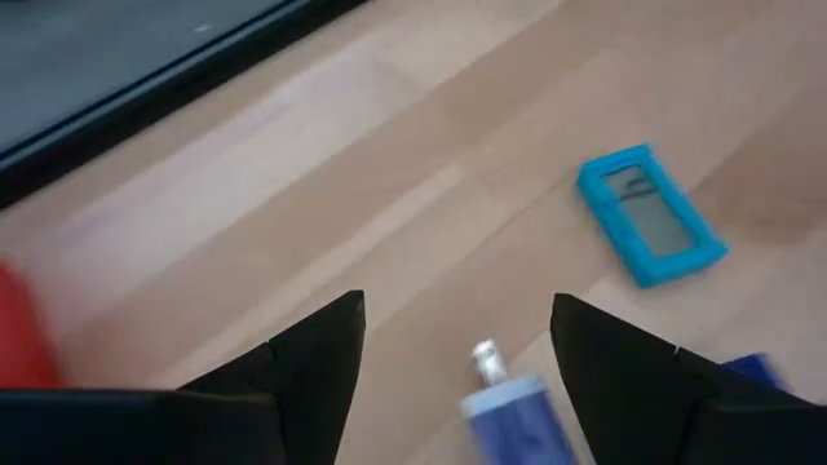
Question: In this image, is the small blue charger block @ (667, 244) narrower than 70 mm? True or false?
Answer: True

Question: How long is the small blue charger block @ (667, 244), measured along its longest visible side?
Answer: 62 mm

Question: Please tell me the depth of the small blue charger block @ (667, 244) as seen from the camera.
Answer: 178 mm

